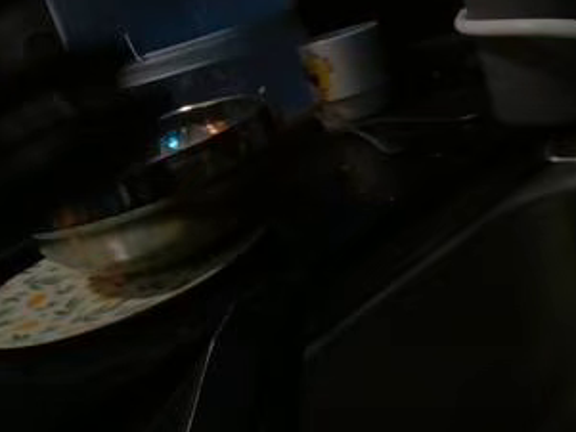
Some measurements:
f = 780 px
Q: Determine the distance from the surface at x=215, y=239 to the surface at x=460, y=241.
A: 151 mm
Q: How far away does the surface at x=523, y=260 sit from the point where this was shot?
A: 498 mm
Q: Relative to the camera, is the surface at x=67, y=324 nearer than the surface at x=35, y=291? (Y/N)
A: Y
Q: Along the viewing direction, how far away is the surface at x=215, y=239?
A: 474 mm
Q: Please tell me the depth of the surface at x=553, y=90 as seen from the camera.
A: 507 mm
